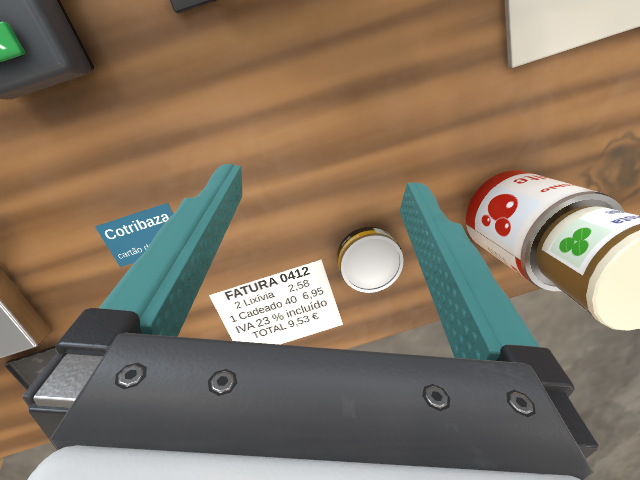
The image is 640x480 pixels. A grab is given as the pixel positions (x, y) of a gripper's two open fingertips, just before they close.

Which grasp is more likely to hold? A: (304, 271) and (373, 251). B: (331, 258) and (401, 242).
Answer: B

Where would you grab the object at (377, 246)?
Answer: [[335, 272], [399, 238]]

